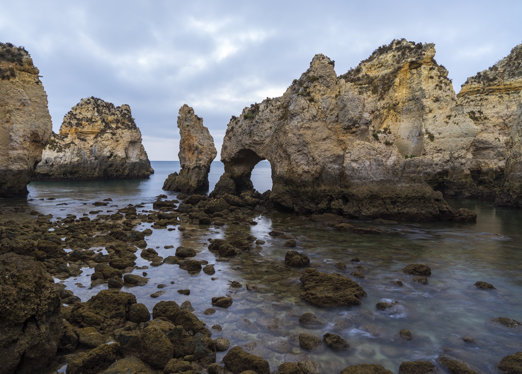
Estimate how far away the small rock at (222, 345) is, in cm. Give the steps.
Edges: (214, 342), (230, 343)
True span ≈ 29.8 cm
Span in pixels = √((230 − 214)² + (343 − 342)²) = 16 px
Focal length ≈ 320 px
Distance from the camera = focal length × true span / span in pixels = 320 × 29.8 / 16 = 596.0 cm
